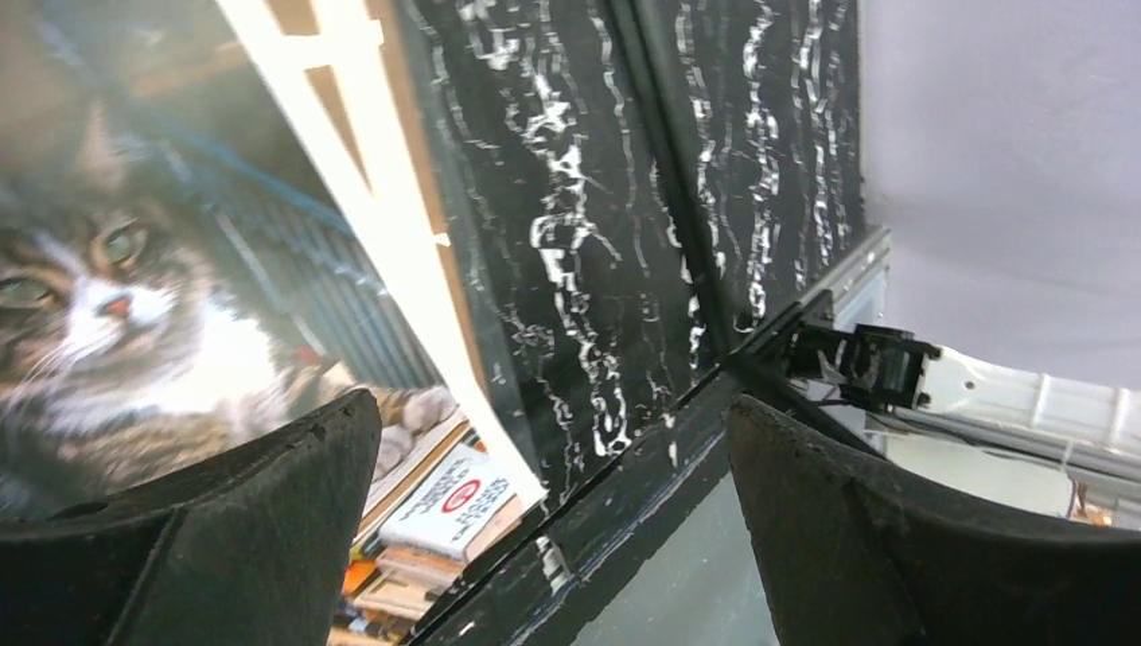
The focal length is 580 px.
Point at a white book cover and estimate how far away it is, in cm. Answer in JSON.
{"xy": [442, 517], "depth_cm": 36.6}
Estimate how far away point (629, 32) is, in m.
0.411
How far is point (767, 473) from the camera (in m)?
0.118
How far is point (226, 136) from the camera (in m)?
0.250
